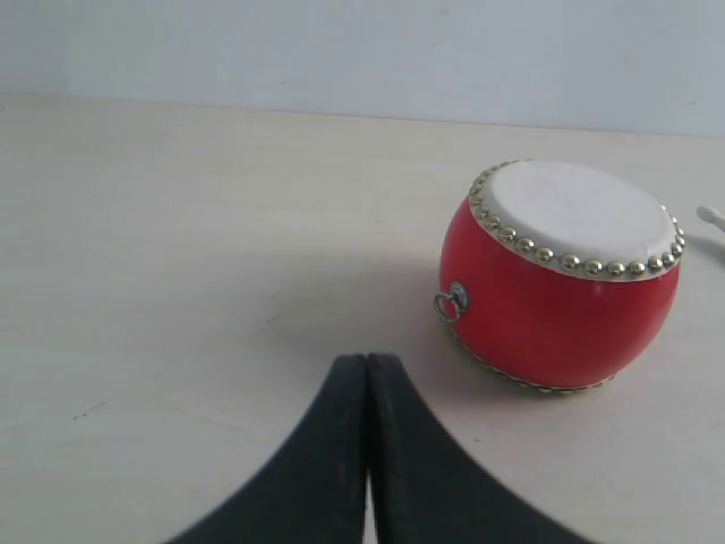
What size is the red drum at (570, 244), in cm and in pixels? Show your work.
True span ~ 14.1 cm
Opposite edges: (506, 374), (606, 173)
Span in the image = sqrt((606 - 506)**2 + (374 - 173)**2) = 225 px
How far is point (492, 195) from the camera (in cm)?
32.4
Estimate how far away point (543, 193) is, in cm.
32.9
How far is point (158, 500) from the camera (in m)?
0.27
